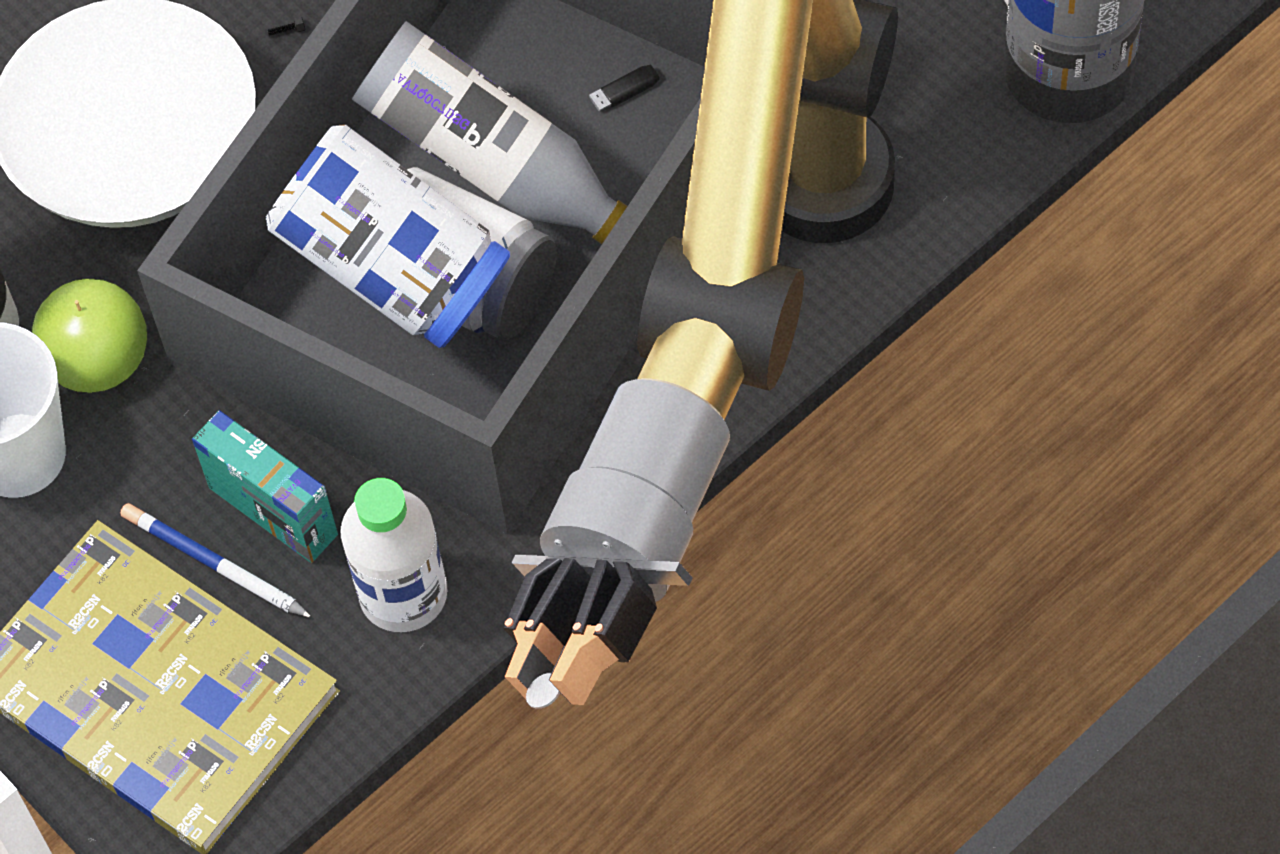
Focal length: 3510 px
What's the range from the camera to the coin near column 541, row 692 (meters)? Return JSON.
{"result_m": 1.88}
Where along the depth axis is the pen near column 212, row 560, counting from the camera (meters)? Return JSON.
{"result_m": 2.23}
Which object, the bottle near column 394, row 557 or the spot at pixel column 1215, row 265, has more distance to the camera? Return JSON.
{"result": "spot at pixel column 1215, row 265"}
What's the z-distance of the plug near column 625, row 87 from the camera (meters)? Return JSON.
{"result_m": 2.37}
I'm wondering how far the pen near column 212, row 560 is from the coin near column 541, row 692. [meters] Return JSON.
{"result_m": 0.41}
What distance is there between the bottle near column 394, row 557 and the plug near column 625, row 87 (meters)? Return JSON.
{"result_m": 0.42}
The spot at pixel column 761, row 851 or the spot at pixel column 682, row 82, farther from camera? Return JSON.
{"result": "spot at pixel column 761, row 851"}
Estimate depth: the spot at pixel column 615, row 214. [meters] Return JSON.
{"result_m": 2.27}
